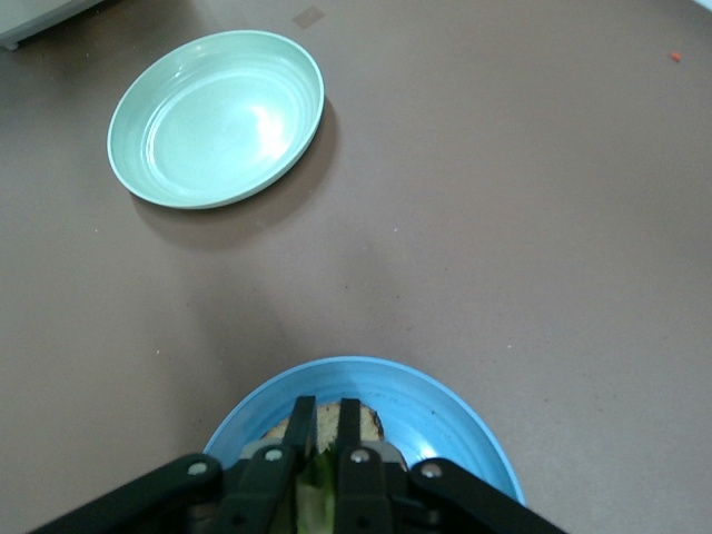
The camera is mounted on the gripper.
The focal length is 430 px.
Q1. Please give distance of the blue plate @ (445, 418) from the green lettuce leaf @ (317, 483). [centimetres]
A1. ~14.4 centimetres

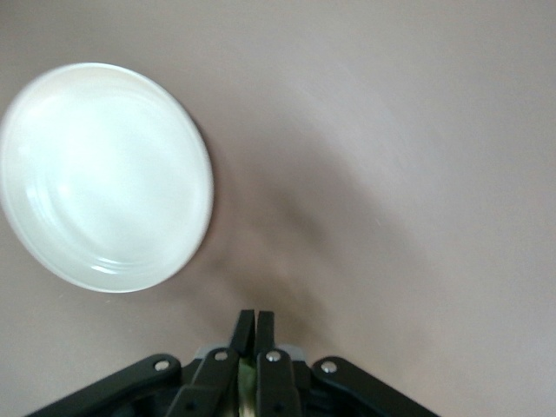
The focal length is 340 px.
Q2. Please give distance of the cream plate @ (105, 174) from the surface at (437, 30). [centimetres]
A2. ~30.7 centimetres

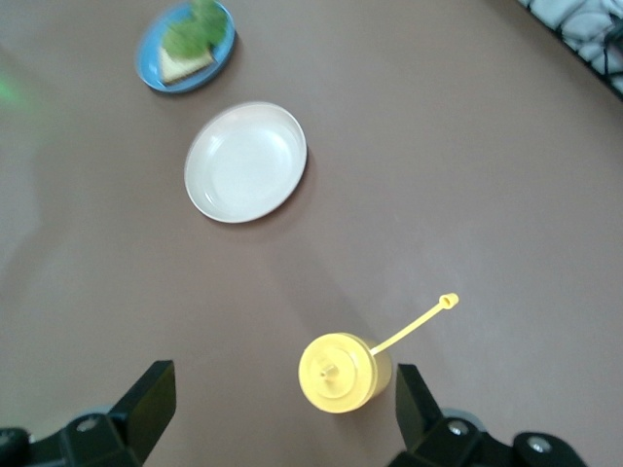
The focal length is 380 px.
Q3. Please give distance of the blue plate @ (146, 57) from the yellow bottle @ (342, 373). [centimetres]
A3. ~70.0 centimetres

